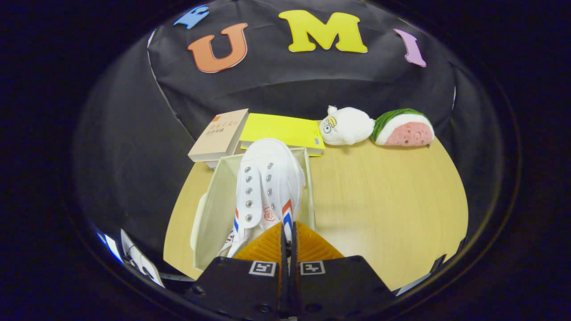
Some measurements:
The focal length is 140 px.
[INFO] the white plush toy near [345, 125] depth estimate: 16 inches
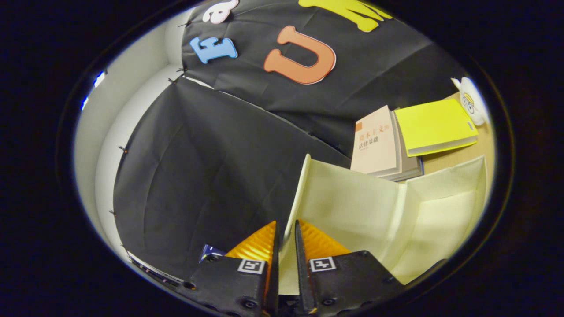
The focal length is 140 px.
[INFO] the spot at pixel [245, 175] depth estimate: 30 inches
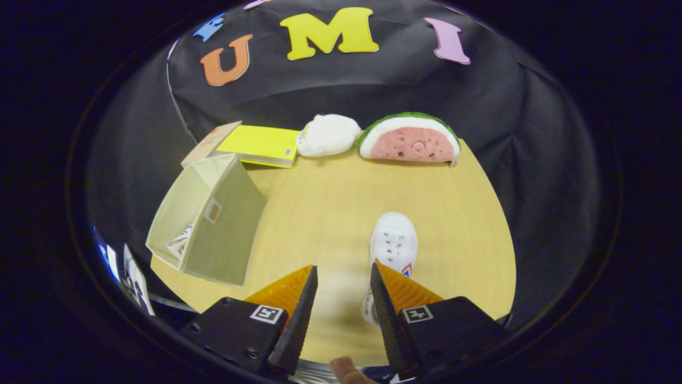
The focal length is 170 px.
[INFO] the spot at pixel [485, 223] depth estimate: 13 inches
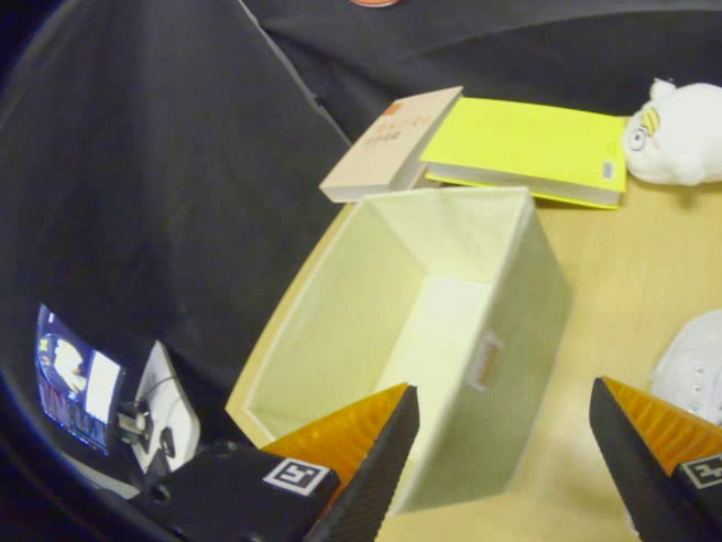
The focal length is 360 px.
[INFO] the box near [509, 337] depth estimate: 9 inches
